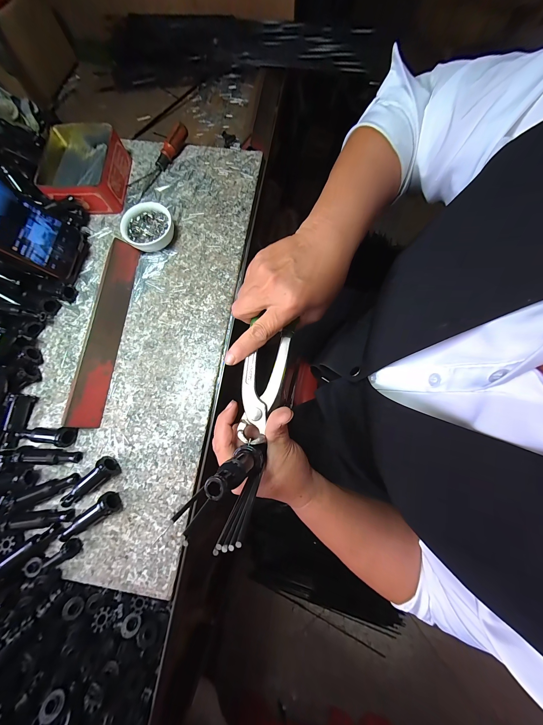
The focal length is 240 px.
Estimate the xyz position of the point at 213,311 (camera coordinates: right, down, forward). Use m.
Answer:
(-0.081, -0.072, 0.344)

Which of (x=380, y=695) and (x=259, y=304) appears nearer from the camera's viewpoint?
(x=259, y=304)

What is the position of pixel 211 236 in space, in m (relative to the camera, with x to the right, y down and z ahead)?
(-0.092, -0.193, 0.374)

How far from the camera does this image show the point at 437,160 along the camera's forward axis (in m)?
0.224

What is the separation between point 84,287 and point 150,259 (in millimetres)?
104

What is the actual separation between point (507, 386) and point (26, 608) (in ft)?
1.564

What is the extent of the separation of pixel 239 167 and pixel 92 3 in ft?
1.684

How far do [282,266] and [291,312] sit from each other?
1.63 inches

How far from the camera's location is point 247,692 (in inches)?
32.97

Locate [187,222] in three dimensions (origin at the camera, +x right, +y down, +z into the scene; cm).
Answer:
(-13.2, -22.0, 38.2)

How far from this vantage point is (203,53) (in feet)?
1.559

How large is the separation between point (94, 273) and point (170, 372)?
0.201 metres

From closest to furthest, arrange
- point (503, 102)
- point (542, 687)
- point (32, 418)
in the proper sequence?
point (542, 687) < point (503, 102) < point (32, 418)

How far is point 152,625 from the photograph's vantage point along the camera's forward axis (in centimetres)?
26.6

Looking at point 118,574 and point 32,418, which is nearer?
point 118,574

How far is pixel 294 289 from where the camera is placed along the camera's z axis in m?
0.201

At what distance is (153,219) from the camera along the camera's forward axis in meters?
0.369

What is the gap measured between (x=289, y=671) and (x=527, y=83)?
4.961 ft

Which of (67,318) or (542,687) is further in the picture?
(67,318)

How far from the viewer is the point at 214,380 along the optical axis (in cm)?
32.0

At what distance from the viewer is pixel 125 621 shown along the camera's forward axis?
0.847 feet

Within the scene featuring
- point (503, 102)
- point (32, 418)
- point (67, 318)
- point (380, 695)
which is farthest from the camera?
point (380, 695)

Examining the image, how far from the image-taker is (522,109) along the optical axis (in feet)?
0.546
